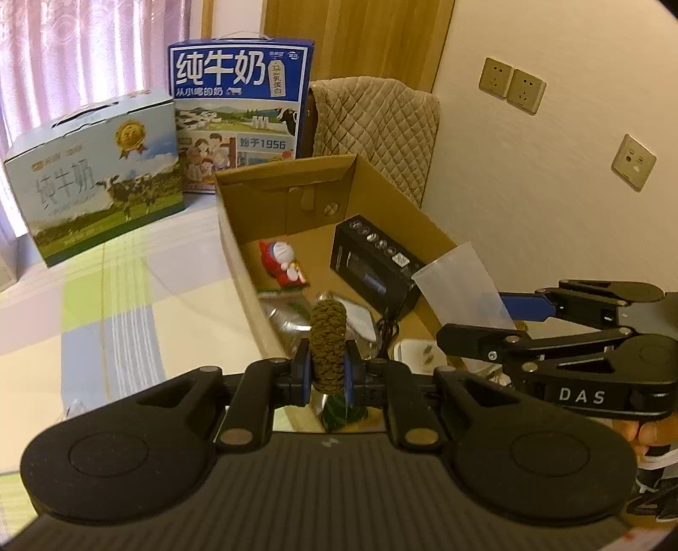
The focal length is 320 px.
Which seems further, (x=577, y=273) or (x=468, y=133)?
(x=468, y=133)

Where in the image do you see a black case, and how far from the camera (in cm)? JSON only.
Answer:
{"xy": [373, 263], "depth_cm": 37.5}

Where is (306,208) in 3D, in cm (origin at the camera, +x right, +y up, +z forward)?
(-3.6, 9.3, 47.0)

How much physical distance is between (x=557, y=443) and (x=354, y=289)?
1.254 ft

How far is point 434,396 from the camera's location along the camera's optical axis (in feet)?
0.287

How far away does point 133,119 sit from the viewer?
1.120 feet

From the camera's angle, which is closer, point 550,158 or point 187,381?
point 187,381

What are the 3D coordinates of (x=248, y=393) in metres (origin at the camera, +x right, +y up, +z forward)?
(-0.022, -0.033, 0.078)

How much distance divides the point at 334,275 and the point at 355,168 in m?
0.165

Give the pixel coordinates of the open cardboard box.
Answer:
[237,254]

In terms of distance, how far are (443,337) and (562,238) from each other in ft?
2.127

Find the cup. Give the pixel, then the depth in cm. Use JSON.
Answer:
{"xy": [460, 284], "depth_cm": 17.5}

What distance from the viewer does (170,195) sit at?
18.46 inches

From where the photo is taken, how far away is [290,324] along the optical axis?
0.333 meters

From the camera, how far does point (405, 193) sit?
860 mm

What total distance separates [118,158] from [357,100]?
48.5 centimetres

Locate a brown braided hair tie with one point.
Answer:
[327, 339]

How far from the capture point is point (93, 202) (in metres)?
0.373

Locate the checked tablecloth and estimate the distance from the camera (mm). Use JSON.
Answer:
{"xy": [127, 305], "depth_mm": 359}

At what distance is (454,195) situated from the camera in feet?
2.723

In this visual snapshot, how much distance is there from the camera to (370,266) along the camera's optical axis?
383 mm

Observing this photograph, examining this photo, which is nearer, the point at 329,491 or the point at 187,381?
the point at 329,491
